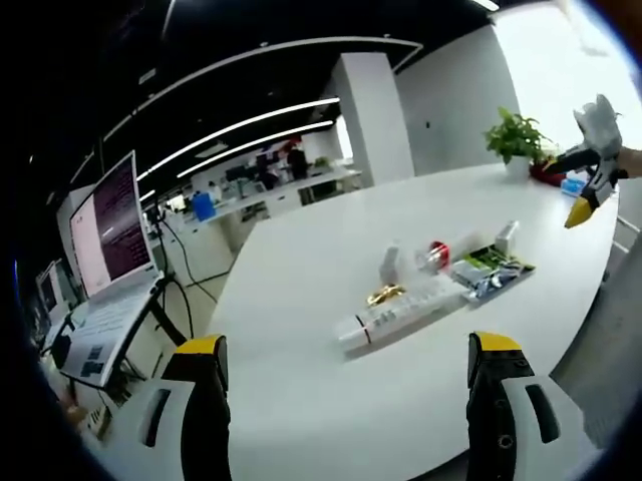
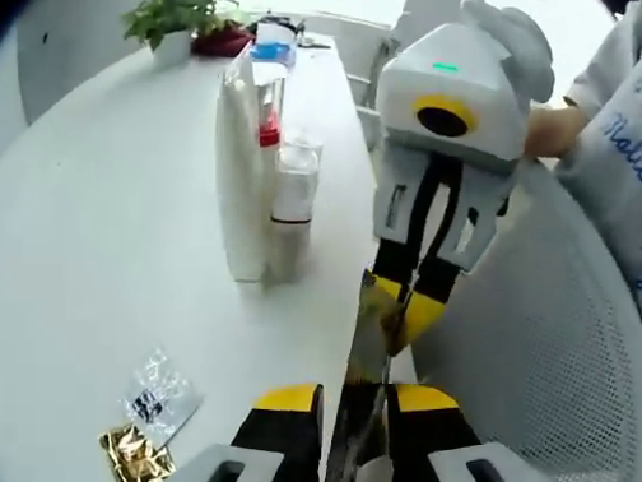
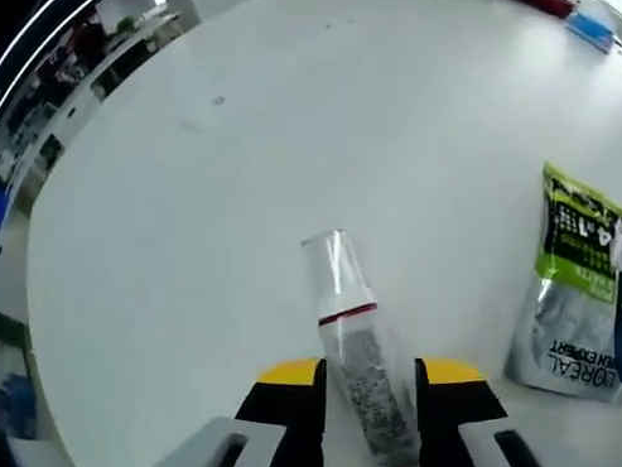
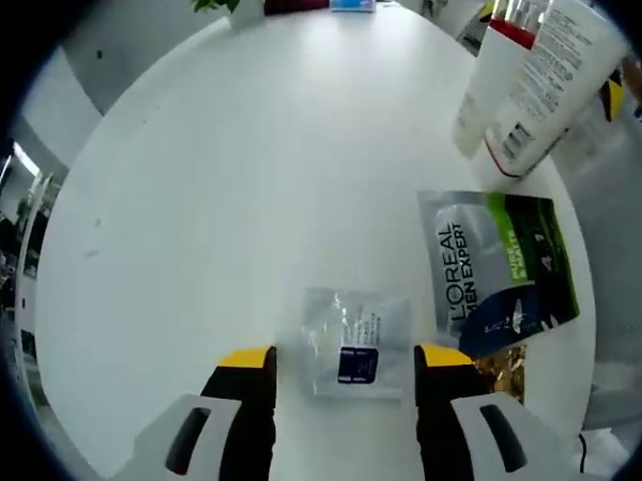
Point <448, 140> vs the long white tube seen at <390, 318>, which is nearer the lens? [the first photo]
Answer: long white tube seen at <390, 318>
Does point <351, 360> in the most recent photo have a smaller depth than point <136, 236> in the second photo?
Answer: yes
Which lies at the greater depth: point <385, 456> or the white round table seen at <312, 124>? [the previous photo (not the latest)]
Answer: white round table seen at <312, 124>
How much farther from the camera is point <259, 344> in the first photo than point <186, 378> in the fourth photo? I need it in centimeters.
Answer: 16.2
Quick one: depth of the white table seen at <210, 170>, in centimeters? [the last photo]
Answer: 18.5
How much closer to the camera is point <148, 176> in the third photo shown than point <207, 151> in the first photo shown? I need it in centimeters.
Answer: 407.3
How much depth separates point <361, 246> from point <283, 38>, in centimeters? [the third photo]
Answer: 16.5
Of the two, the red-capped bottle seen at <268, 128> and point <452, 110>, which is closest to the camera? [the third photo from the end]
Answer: point <452, 110>
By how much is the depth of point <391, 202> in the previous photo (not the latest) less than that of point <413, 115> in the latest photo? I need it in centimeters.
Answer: 2.9
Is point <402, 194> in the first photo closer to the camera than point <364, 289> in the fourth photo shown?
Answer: no
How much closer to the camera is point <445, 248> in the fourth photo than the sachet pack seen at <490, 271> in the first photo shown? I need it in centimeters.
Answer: 15.6
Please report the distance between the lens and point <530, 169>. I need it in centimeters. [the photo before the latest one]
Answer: 14.2
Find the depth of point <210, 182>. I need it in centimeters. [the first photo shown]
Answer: 459.6
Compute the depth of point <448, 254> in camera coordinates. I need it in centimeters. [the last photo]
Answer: 13.1
